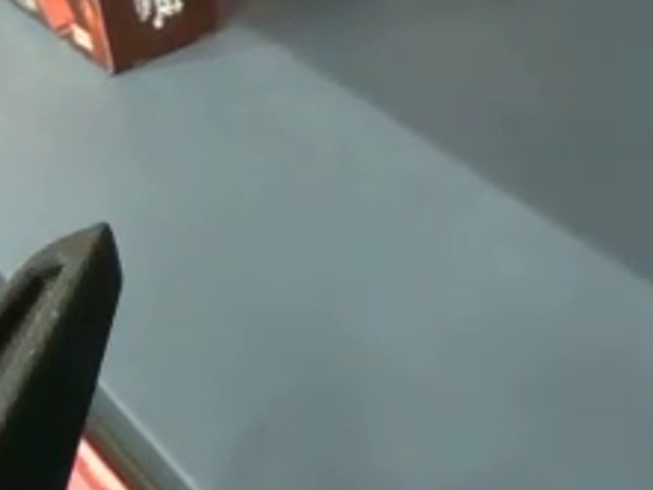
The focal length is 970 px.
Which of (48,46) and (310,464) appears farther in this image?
(48,46)

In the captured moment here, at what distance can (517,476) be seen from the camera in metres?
0.193

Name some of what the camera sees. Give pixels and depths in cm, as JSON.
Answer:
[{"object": "grey shelf board", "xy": [464, 351], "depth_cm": 21.9}]

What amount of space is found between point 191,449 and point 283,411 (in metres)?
0.021

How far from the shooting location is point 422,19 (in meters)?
0.329

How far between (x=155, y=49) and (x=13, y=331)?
0.779 feet

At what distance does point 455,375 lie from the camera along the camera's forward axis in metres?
0.214

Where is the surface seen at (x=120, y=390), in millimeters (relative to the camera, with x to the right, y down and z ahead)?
(-45, 33, 221)

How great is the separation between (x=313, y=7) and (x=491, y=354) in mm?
171

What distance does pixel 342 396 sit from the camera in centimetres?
21.3

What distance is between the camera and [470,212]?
25.2 centimetres

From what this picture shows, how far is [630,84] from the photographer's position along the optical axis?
0.948 feet

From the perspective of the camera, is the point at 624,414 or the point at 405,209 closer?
the point at 624,414

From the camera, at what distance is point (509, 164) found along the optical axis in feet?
0.872

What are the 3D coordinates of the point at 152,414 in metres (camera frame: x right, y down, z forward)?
(-0.037, 0.037, 0.215)

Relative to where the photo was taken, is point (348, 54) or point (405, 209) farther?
point (348, 54)

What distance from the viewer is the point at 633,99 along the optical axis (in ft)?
0.929

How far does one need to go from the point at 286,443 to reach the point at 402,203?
0.080m
